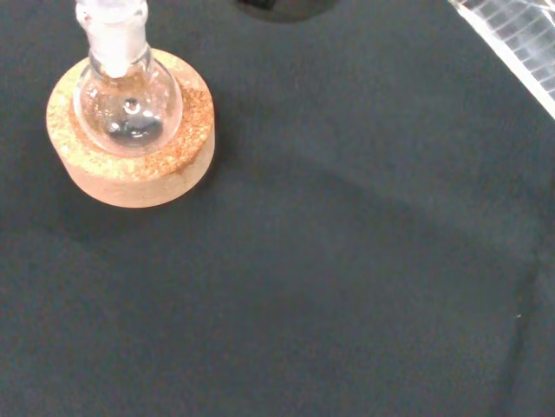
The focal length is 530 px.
<question>Tell me how far into the scene the spot at (509, 382) sits, measured from the camera. (in cm)</question>
<answer>25.3</answer>
<question>quick q: the spot at (47, 349) under 50 cm from the cam?</question>
<answer>yes</answer>
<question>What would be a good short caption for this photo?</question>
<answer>A glass flask resting on a cork ring against a dark surface.</answer>
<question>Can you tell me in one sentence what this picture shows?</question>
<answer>A clear glass round-bottom flask sits on a round cork ring on a dark surface, with part of a clear, ridged object in the upper right corner.</answer>
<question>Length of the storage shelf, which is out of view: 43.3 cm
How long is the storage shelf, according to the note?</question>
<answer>43.3 cm</answer>
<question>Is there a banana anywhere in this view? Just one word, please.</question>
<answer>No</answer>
<question>How far away from the viewer does the round-bottom flask at (127, 103) sit, in cm?</question>
<answer>23.9</answer>
